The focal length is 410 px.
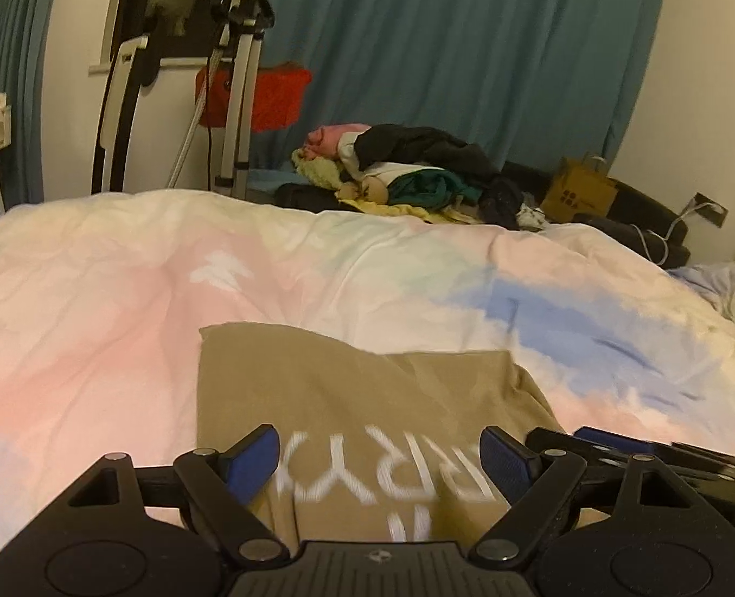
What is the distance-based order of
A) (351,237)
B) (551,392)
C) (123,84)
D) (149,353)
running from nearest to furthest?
(149,353)
(551,392)
(351,237)
(123,84)

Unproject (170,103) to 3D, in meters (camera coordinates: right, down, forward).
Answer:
(-0.777, -0.781, 1.311)

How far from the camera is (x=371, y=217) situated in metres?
0.609

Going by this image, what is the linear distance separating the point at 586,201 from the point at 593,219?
456 millimetres

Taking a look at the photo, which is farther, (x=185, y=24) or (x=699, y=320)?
(x=185, y=24)

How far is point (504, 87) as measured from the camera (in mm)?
1498

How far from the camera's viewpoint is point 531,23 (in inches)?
52.48

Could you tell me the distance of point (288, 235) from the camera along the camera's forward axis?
0.507 meters

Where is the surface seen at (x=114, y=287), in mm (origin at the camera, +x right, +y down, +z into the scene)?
(-246, -16, 333)

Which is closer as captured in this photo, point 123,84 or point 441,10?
point 123,84

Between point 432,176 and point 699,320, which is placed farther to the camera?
point 432,176

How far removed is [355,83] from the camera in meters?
1.408

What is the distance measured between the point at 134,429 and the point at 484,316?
365mm

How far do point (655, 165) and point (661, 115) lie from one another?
26.8cm

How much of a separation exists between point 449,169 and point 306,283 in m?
0.942

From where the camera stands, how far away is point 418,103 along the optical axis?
149.6cm

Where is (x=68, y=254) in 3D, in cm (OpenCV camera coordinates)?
(-33.0, -5.6, 35.1)

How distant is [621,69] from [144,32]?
2.183 meters

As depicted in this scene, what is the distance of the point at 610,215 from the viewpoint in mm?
1500

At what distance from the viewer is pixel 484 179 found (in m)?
1.267

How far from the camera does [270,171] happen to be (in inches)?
50.44

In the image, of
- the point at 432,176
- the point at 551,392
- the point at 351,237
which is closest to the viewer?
the point at 551,392

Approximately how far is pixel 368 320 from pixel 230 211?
25.3cm
